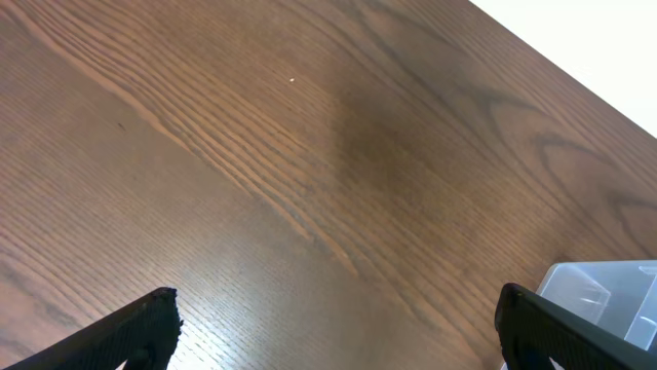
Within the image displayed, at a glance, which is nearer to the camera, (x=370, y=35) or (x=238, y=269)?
(x=238, y=269)

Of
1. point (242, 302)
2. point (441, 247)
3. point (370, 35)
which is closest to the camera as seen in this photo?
point (242, 302)

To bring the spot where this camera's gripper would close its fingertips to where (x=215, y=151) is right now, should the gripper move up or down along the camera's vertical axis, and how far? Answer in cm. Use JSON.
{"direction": "up", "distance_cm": 6.9}

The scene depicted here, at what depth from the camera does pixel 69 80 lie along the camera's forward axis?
0.345 m

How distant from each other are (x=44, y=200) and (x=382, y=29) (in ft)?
1.323

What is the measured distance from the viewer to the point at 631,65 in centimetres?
35.5

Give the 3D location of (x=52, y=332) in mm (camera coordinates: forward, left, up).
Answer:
(309, 260, -137)

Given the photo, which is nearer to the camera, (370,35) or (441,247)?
(441,247)

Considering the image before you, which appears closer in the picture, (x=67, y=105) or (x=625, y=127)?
(x=67, y=105)

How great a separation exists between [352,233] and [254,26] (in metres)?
0.258

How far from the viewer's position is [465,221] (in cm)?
37.0

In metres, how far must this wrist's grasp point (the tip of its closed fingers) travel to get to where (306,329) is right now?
0.264

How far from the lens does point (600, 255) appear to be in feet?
1.252

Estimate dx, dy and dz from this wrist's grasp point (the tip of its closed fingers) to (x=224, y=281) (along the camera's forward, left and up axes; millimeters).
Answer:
(237, 105, -62)

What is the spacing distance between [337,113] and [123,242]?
0.840 feet

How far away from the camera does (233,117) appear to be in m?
0.359

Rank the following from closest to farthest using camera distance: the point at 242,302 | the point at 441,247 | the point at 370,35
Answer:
the point at 242,302 → the point at 441,247 → the point at 370,35

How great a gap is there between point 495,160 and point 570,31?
0.529 feet

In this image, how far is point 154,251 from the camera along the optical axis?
1.080 feet

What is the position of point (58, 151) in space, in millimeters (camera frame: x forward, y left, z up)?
(333, 276, 34)

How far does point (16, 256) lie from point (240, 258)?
21.0 cm

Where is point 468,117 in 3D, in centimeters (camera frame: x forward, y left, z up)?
(38.9, -16.1, 7.9)

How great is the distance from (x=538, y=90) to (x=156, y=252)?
471mm

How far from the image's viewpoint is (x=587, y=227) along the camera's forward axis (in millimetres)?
385

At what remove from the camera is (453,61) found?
15.65 inches

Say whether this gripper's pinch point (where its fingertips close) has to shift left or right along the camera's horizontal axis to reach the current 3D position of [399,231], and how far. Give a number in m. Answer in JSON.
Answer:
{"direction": "right", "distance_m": 0.075}

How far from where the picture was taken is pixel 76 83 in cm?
34.6
